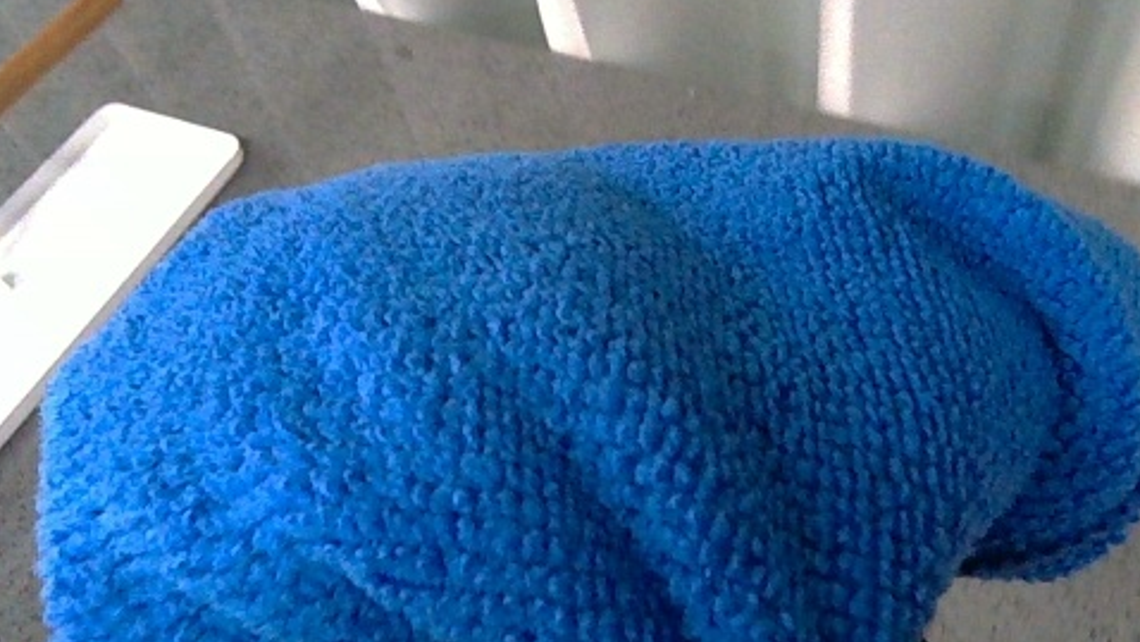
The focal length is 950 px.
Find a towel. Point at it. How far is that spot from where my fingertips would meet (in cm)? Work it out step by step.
Where the fingertips would meet: at (699, 506), depth ≈ 10.0 cm
Towel: at (599, 473), depth ≈ 6.7 cm
Forward = object depth - fingertip depth = 6.7 - 10.0 = -3.3 cm
Right of the fingertips ≈ -1.0 cm
Down from the fingertips ≈ -1.0 cm
Distance = √(forward² + right² + down²) = √((-3.3)² + (-1.0)² + (-1.0)²) = 3.6 cm
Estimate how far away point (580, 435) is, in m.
0.068
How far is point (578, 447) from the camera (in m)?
0.068
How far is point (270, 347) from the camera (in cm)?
7.5
